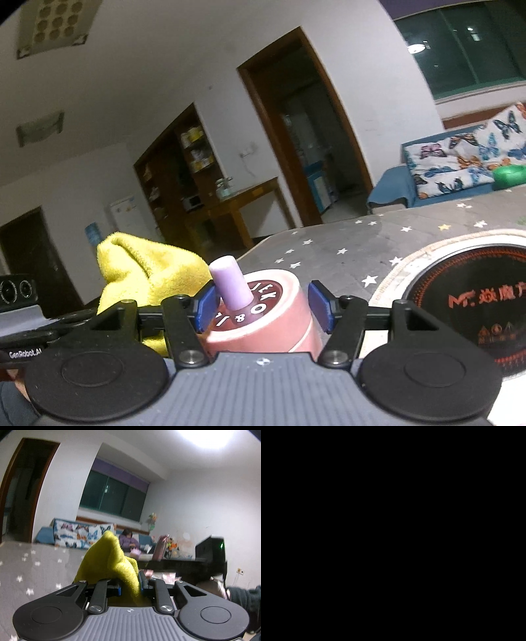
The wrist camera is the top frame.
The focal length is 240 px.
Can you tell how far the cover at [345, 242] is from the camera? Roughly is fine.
approximately 21 in
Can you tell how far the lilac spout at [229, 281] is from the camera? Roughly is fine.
approximately 5 in
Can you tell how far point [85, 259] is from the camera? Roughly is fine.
approximately 138 in
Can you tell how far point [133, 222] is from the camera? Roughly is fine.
approximately 149 in
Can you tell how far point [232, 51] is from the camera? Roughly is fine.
approximately 90 in
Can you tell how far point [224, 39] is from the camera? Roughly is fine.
approximately 89 in
